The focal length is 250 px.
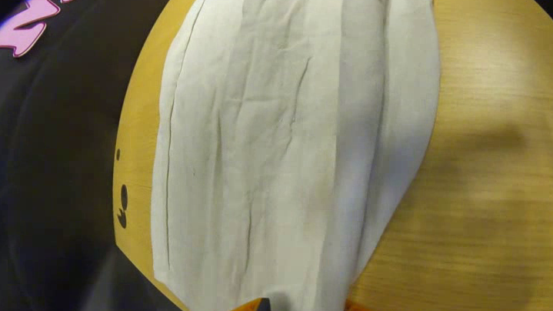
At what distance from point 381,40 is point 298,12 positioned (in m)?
0.08

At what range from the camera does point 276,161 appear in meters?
0.16

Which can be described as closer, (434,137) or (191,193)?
(434,137)

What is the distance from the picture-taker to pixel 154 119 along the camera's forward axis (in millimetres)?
346

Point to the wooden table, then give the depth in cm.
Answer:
(504, 184), 7.5 cm

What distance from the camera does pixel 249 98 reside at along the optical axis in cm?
17.8

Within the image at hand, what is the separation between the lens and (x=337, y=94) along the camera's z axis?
0.13 metres

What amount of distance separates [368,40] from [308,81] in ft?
0.16

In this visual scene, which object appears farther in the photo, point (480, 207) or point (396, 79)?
point (396, 79)

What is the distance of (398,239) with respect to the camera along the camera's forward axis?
0.342 feet

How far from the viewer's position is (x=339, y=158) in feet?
0.40

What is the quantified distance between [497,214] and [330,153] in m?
0.09

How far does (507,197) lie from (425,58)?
0.285 ft

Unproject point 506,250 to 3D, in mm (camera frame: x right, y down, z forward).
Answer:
(105, 44, 67)

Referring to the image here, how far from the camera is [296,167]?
0.475 ft

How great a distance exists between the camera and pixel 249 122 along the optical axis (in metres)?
0.17

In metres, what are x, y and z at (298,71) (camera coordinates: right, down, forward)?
(0.013, -0.065, 0.156)

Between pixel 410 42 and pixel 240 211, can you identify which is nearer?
pixel 410 42
